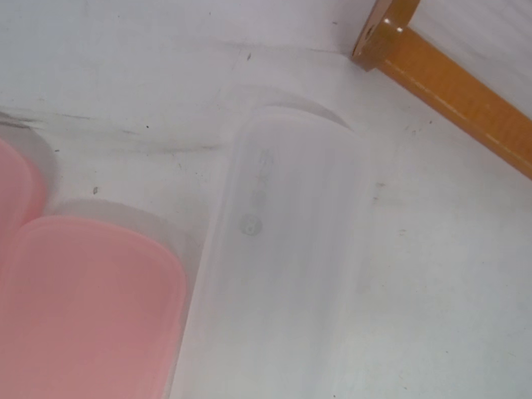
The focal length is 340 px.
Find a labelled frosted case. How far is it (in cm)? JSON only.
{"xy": [277, 273], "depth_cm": 17.0}
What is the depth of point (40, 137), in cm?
15.2
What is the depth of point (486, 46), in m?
0.189
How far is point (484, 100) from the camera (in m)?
0.172
